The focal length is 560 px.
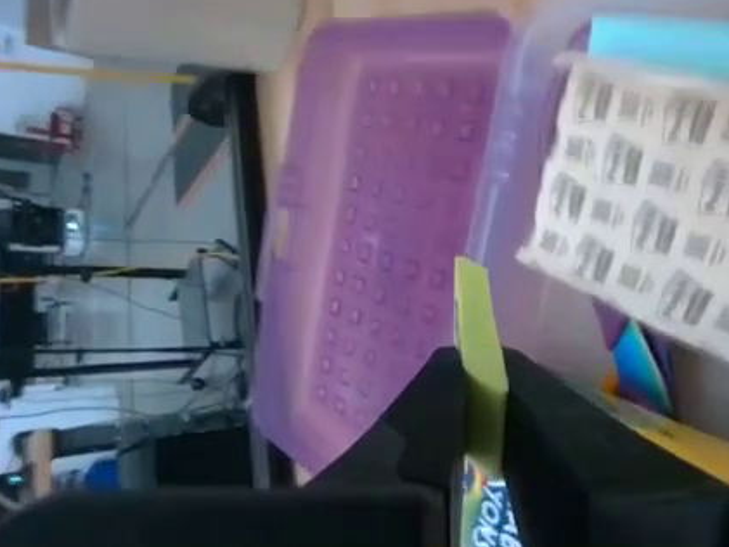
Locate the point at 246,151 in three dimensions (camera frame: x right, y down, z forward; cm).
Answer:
(-9.1, -9.6, 45.7)

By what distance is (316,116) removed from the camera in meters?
0.29

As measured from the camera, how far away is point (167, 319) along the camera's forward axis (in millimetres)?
3646

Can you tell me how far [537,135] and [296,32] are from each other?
29.3 cm

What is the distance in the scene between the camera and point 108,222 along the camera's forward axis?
4.59 m

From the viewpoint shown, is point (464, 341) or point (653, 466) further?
point (464, 341)

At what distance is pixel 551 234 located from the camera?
0.548 feet

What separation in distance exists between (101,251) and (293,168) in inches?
181.49

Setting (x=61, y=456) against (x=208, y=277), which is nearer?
(x=61, y=456)

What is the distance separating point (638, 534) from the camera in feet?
0.15

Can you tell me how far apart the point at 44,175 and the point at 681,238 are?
5.03m

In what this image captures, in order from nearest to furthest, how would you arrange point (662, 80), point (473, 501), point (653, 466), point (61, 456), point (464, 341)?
point (653, 466) → point (464, 341) → point (662, 80) → point (473, 501) → point (61, 456)

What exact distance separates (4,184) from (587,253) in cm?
460.9

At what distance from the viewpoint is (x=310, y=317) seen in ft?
1.03

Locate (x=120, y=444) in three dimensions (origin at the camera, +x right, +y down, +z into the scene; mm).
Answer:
(-951, 672, 2313)

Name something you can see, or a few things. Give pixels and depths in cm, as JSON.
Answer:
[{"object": "small yellow eraser", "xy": [477, 364], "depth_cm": 9.3}]

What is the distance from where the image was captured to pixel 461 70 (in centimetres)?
23.9

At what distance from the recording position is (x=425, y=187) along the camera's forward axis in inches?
10.14
